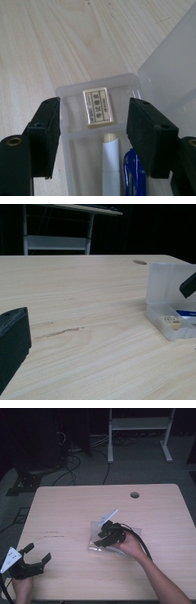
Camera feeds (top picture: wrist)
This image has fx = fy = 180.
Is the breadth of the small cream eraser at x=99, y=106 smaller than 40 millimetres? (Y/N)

Y

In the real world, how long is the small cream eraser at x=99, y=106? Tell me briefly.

I'd say 32 millimetres.

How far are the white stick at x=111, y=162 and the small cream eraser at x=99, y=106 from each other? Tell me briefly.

Around 46 millimetres.

